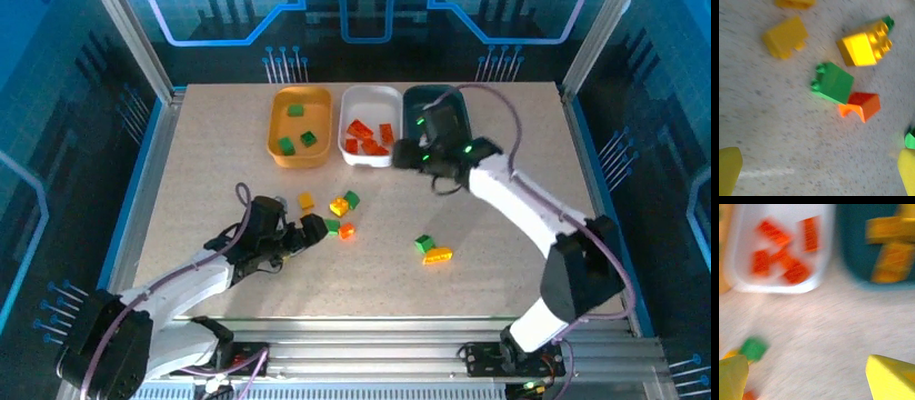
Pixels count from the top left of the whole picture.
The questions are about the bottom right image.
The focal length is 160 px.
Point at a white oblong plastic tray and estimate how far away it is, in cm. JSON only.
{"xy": [740, 240], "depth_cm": 28.3}
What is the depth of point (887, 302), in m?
0.24
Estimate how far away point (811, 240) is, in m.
0.27
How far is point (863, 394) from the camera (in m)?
0.23
